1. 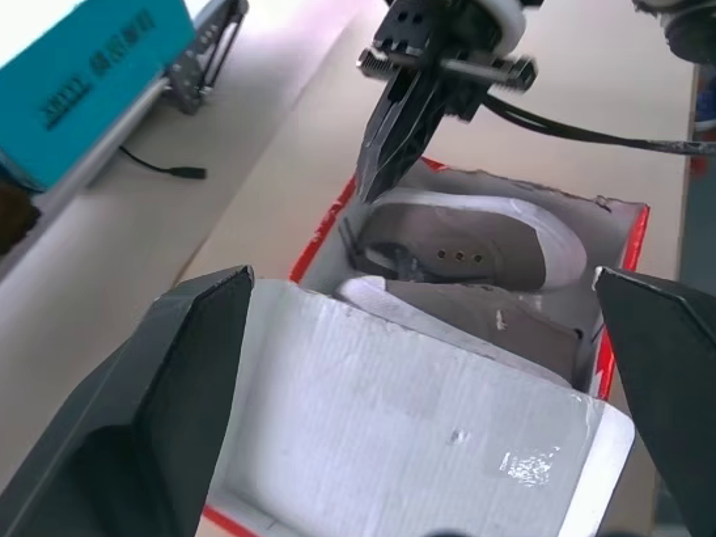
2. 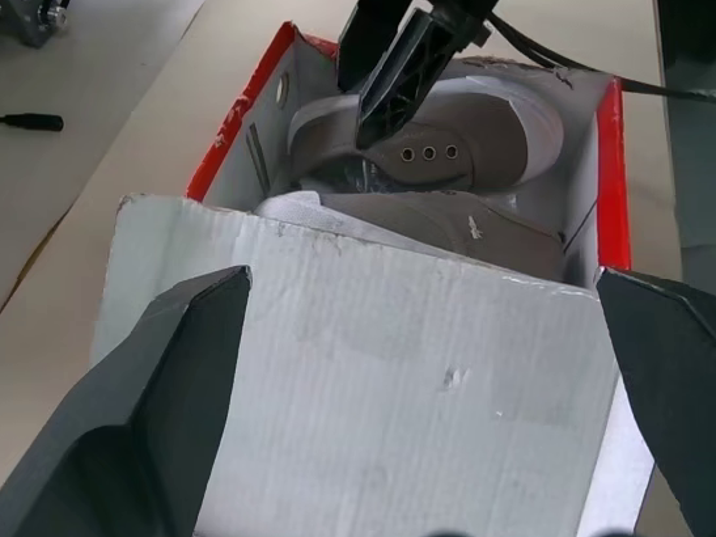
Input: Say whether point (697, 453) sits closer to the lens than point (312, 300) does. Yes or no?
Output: yes
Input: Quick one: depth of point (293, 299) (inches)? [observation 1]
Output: 11.1
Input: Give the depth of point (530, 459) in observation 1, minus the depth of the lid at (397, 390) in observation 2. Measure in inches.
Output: 2.2
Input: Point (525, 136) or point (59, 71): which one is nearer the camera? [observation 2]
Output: point (525, 136)
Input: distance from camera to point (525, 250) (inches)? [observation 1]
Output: 12.1
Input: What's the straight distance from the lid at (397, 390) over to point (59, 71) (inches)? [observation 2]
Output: 13.6
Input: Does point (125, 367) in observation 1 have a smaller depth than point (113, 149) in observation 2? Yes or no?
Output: yes
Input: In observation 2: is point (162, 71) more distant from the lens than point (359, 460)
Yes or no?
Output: yes
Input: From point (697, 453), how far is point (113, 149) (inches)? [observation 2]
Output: 13.2
